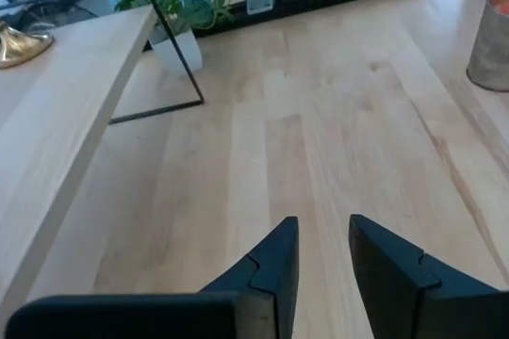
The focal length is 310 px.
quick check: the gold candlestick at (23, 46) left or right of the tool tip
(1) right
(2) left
(2) left
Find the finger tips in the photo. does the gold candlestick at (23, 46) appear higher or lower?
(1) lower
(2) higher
(2) higher
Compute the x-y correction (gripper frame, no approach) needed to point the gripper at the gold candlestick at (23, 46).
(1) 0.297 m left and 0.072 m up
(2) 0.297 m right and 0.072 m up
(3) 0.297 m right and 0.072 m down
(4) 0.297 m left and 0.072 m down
(1) 0.297 m left and 0.072 m up
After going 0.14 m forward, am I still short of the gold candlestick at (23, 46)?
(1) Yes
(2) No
(1) Yes
